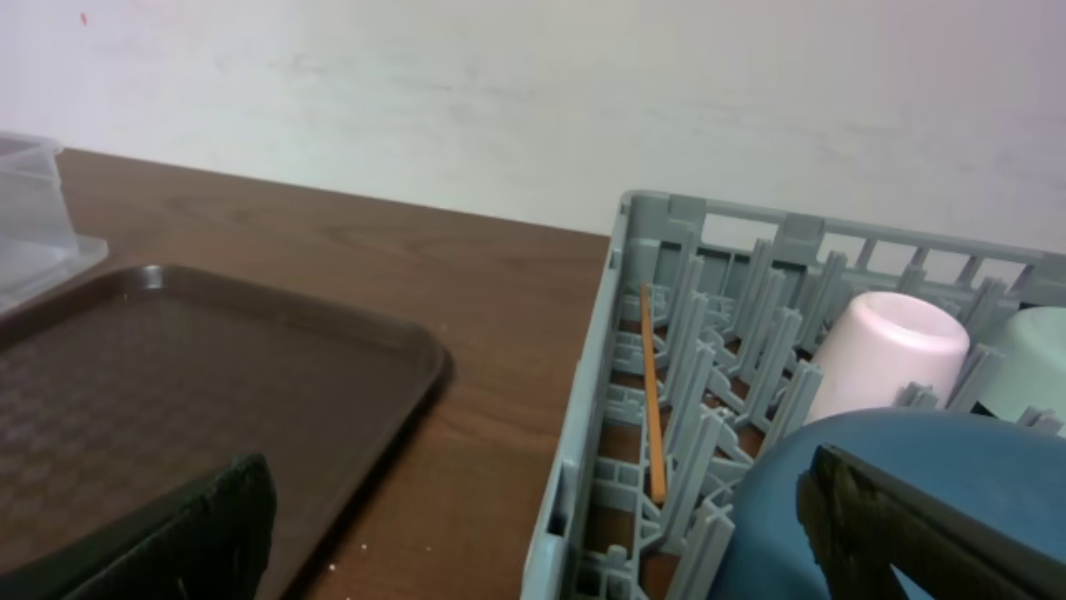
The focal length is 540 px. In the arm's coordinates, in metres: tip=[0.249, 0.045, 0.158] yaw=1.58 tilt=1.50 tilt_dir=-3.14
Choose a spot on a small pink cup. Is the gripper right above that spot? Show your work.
Small pink cup: pixel (896, 342)
Spot straight below the gripper: below the image
Gap right in the image ≈ 0.189 m
Gap up in the image ≈ 0.161 m
Image right, in the arm's axes = (cos(yaw), sin(yaw)) = (cos(1.58), sin(1.58)) = (-0.009, 1.000)
Image up, in the arm's axes = (-sin(yaw), cos(yaw)) = (-1.000, -0.009)
Move = gap right × image right + gap up × image up = 0.189 × (-0.009, 1.000) + 0.161 × (-1.000, -0.009) = (-0.163, 0.188) m
Goal = tip + move = (0.249, 0.045) + (-0.163, 0.188) = (0.086, 0.233) m
Length of the move = √((-0.163)² + 0.188²) = 0.249 m
Lined up (within 0.02 m)? 0.249 ≥ 0.02, so no
